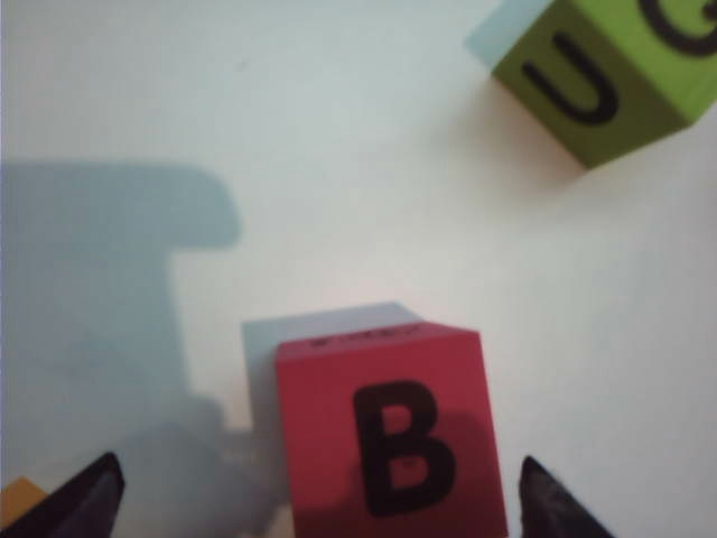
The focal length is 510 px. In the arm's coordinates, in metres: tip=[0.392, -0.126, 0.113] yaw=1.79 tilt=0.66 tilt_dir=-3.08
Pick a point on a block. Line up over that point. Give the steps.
Block: pixel (392, 454)
Spot straight below the gripper: (314, 448)
Offset right in the picture ≈ 0.018 m
Offset up in the picture ≈ -0.001 m
Picture right, in the arm's axes = (cos(yaw), sin(yaw)) = (cos(1.79), sin(1.79)) = (-0.217, 0.976)
Picture up, in the arm's axes = (-sin(yaw), cos(yaw)) = (-0.976, -0.217)
Move = offset right × picture right + offset up × picture up = 0.018 × (-0.217, 0.976) + (-0.001) × (-0.976, -0.217) = (-0.003, 0.018) m
Goal = tip + move = (0.392, -0.126) + (-0.003, 0.018) = (0.389, -0.108) m
Distance to move = √((-0.003)² + 0.018²) = 0.018 m
Lined up before the move (within 0.02 m)? 0.018 < 0.02, so yes
